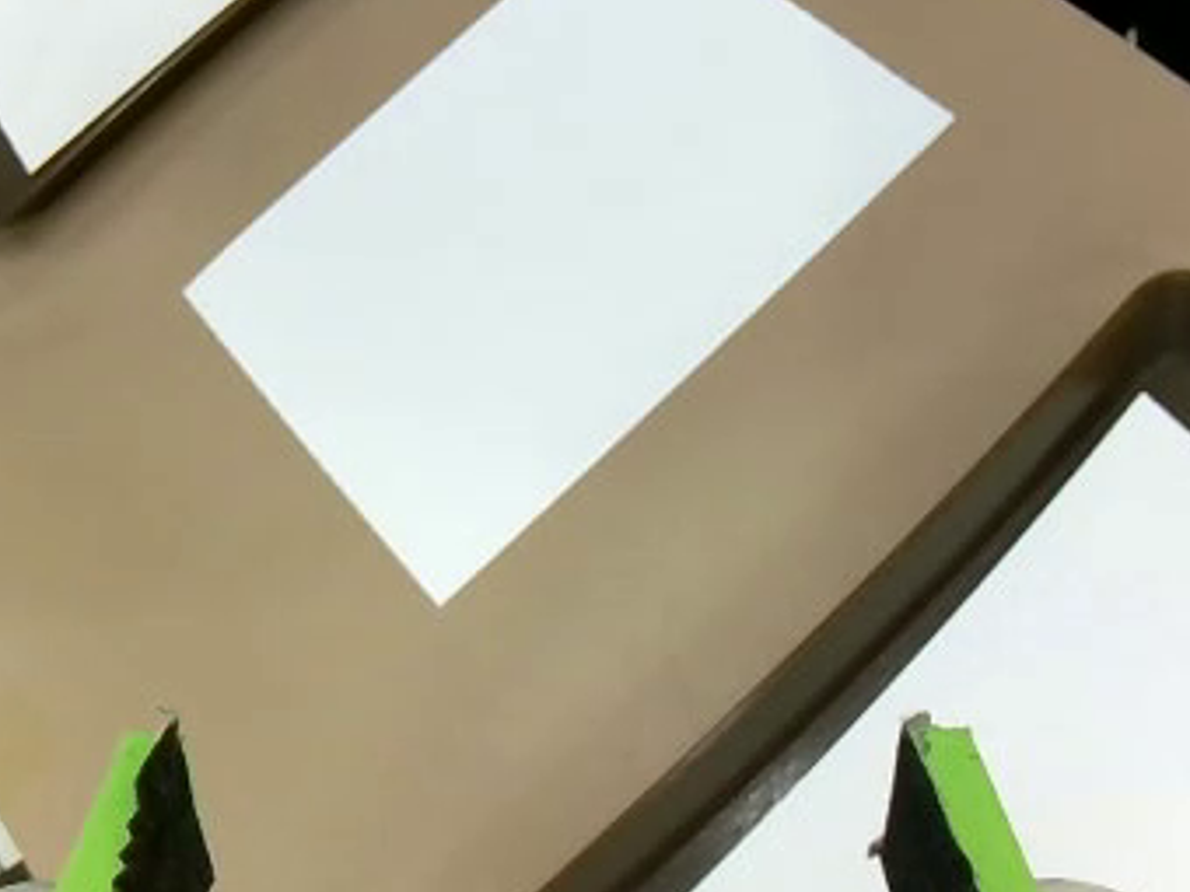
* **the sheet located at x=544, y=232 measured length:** 29 centimeters.
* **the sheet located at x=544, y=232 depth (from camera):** 54 centimeters.
